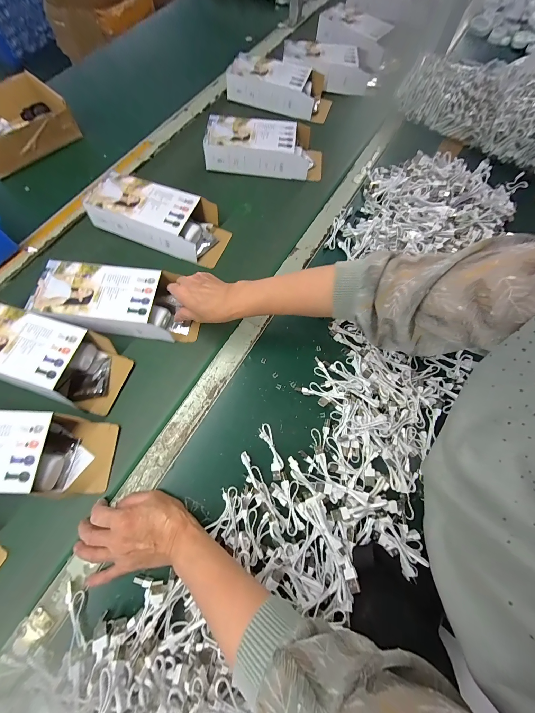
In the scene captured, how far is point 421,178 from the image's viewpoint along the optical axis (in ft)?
1.66

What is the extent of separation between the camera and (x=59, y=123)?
0.57m

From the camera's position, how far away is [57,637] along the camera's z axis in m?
0.31

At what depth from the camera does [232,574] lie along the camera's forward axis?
0.27 m

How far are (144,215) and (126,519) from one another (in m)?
0.48

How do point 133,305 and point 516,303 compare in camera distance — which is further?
point 133,305

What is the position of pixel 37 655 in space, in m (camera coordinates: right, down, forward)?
(-0.255, 0.331, 0.296)

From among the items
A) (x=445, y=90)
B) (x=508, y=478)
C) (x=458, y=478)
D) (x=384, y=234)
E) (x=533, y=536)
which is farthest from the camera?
(x=445, y=90)

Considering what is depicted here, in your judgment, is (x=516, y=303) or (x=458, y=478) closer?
(x=516, y=303)

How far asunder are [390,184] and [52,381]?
66.9 cm

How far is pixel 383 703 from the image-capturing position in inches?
6.47

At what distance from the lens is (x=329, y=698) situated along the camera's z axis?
17.1 centimetres

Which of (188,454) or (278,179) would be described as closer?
(188,454)

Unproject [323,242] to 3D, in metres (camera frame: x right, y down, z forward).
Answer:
(0.109, -0.223, 0.522)

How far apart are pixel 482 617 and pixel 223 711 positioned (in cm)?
24.7

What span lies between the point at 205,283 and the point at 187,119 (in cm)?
54.6

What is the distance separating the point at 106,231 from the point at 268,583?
63.9cm

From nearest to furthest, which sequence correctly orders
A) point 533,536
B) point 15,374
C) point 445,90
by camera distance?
point 533,536, point 15,374, point 445,90

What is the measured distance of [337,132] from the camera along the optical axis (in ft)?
2.35

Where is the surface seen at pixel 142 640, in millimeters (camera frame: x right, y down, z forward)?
(-134, 305, 286)

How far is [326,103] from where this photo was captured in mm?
679

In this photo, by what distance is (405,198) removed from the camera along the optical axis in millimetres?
507

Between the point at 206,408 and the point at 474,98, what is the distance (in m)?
0.83
